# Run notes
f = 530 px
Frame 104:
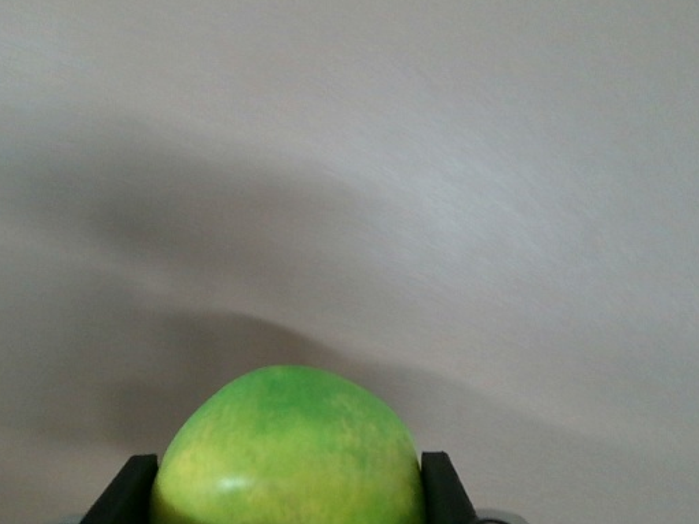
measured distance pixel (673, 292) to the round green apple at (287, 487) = 7.6 inches
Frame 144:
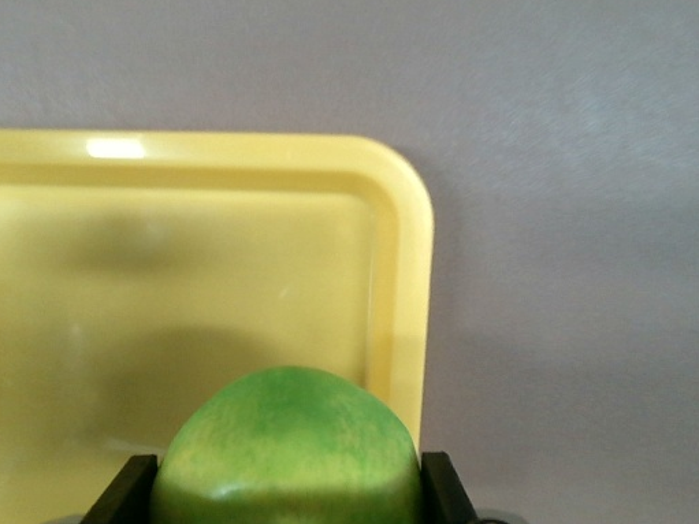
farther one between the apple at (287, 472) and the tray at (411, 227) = the tray
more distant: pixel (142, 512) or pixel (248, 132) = pixel (248, 132)
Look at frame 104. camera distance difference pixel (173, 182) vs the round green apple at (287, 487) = 3.7 inches
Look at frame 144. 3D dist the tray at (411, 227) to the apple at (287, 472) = 4.8 inches
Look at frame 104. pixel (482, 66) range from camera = 8.5 inches
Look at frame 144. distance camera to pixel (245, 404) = 5.7 inches
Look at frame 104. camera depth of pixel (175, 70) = 8.3 inches
